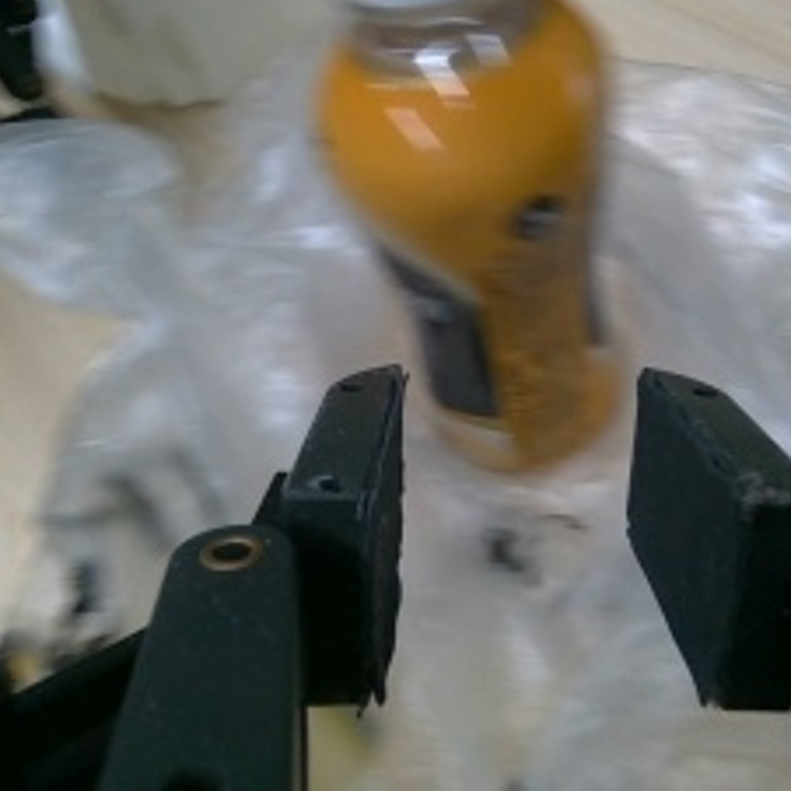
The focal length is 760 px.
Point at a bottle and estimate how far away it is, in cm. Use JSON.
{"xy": [463, 71], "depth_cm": 12.4}
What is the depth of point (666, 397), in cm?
9.0
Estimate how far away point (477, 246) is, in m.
0.142
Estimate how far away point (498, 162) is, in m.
0.130
